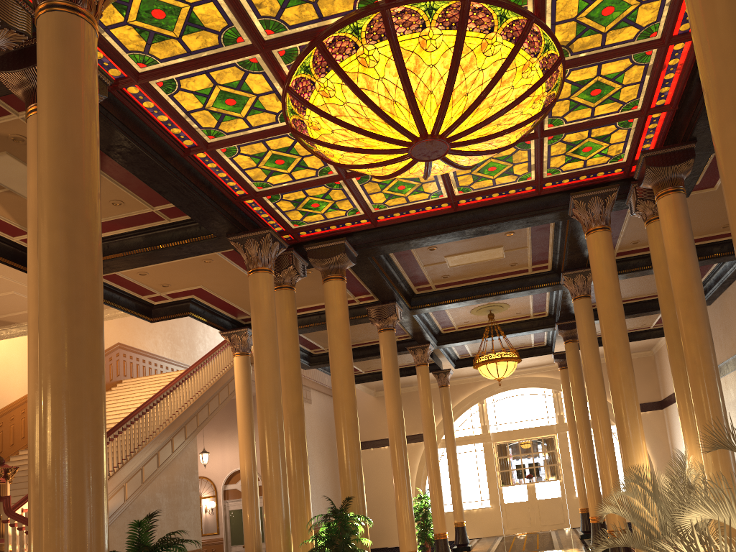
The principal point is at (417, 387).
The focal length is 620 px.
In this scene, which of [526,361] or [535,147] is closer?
[535,147]

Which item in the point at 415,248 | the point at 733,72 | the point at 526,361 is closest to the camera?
the point at 733,72

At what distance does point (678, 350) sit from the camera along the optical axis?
8360 mm

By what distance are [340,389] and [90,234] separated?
548cm

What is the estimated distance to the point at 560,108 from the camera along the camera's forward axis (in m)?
7.20

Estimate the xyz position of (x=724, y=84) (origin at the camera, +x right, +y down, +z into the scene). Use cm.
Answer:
(153, -153, 315)

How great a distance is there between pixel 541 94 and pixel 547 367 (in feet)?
62.1

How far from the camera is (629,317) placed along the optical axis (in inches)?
651

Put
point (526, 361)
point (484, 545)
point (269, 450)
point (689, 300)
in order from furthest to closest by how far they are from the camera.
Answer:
1. point (526, 361)
2. point (484, 545)
3. point (269, 450)
4. point (689, 300)

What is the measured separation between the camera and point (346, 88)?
588 cm

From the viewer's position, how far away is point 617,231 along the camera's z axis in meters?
11.2

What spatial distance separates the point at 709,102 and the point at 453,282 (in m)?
9.76

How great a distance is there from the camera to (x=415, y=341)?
17219 mm

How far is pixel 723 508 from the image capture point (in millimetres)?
3399

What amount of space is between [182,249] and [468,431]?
1723 centimetres

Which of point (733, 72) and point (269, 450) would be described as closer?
point (733, 72)

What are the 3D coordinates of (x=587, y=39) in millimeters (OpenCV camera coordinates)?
(1616, -3399, 6101)

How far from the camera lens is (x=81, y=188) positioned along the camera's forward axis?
3851mm

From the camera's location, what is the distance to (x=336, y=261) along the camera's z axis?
9.44 meters

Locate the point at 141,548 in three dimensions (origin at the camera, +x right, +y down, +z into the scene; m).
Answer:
(-1.85, 1.09, 4.23)

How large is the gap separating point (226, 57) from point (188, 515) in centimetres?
1097

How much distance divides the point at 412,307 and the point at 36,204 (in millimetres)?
9124

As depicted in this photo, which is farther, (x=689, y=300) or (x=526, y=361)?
(x=526, y=361)
